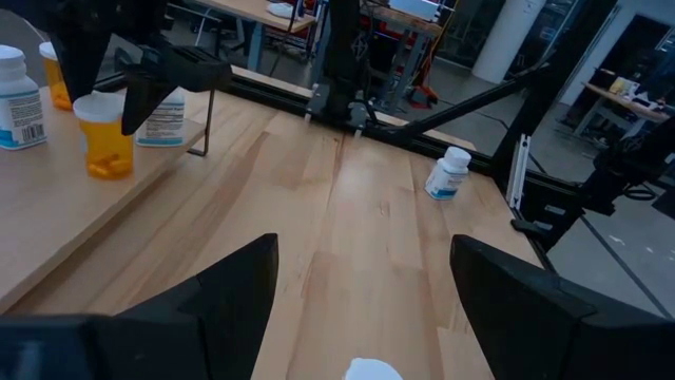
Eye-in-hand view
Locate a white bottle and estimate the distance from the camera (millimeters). <19, 96>, 295 mm
